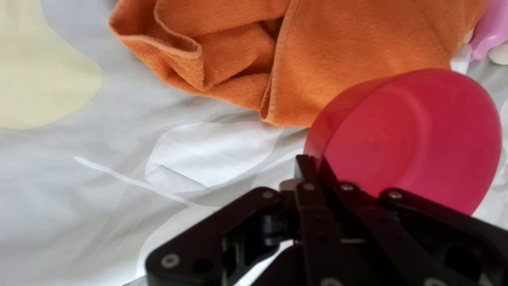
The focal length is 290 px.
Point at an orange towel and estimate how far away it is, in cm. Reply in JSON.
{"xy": [268, 55], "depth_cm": 30.3}
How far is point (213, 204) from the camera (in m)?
0.344
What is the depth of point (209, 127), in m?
0.323
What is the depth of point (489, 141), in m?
0.168
